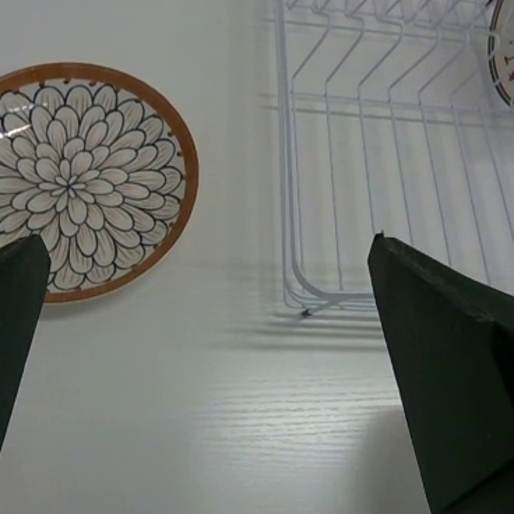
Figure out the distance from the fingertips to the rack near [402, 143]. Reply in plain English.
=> Distance from the fingertips to the rack: 15.6 inches.
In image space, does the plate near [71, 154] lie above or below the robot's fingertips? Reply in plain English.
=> The plate near [71, 154] appears above the robot's fingertips in the photo.
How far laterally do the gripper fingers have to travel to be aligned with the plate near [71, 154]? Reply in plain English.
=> Measured left/right from the fingertips, the plate near [71, 154] sits 4.7 inches left.
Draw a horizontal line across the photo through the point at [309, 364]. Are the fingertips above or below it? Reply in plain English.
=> In the photo, the fingertips are above the point at [309, 364].
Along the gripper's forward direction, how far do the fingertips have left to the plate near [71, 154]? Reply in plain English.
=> Along the tool axis, the plate near [71, 154] sits beyond the tool tip by 8.8 inches.
